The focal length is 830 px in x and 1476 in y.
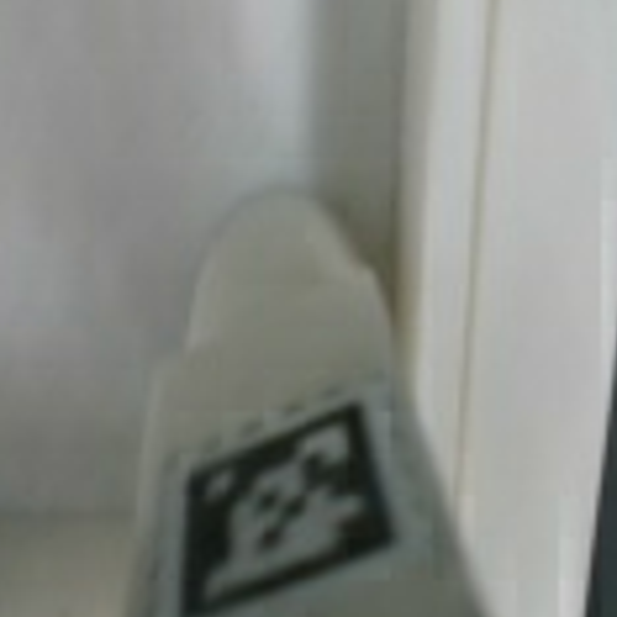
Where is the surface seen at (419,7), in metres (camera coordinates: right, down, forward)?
(0.016, -0.024, 0.122)

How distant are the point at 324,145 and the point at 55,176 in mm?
45

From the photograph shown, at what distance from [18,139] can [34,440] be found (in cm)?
3.1

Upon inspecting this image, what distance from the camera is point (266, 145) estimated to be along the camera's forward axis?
0.458ft

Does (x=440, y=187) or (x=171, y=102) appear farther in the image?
(x=171, y=102)

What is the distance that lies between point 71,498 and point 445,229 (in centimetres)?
7.5

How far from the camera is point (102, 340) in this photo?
145mm

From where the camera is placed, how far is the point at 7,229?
0.140m

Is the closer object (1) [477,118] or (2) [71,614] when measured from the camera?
(1) [477,118]

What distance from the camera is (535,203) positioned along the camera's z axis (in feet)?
0.379

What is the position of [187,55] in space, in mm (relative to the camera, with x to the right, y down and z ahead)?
(-20, -23, 136)

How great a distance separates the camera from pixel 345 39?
137mm

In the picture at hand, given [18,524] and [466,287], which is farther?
[18,524]

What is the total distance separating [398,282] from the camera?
13.8cm

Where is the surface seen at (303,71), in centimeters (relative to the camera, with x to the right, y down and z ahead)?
(-0.1, -2.2, 13.8)

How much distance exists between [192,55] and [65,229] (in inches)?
1.08

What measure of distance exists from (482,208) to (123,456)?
0.070 metres

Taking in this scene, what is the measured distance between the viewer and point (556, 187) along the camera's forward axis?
11.5 centimetres

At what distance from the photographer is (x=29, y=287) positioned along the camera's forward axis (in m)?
0.142

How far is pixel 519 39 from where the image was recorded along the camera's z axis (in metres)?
0.111

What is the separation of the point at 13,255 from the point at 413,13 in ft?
0.230
